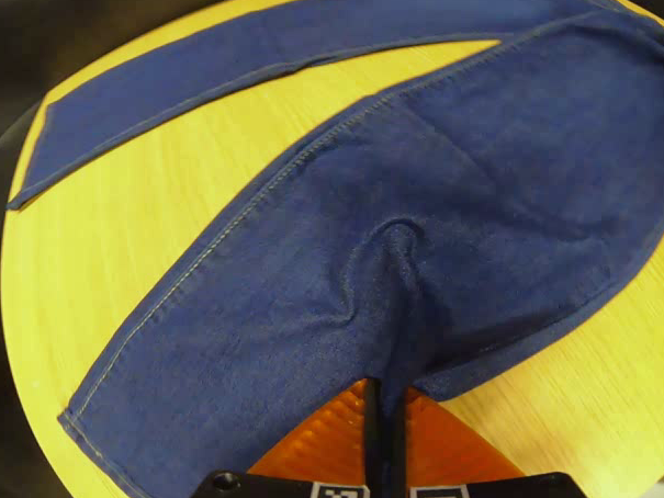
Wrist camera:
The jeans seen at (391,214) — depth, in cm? 17.8
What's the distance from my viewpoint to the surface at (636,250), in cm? 14.8
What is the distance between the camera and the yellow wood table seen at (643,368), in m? 0.120
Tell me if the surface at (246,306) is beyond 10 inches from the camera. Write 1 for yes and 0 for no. 0
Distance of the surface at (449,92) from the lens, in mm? 210
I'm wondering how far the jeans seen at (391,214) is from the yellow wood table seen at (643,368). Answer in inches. 6.7
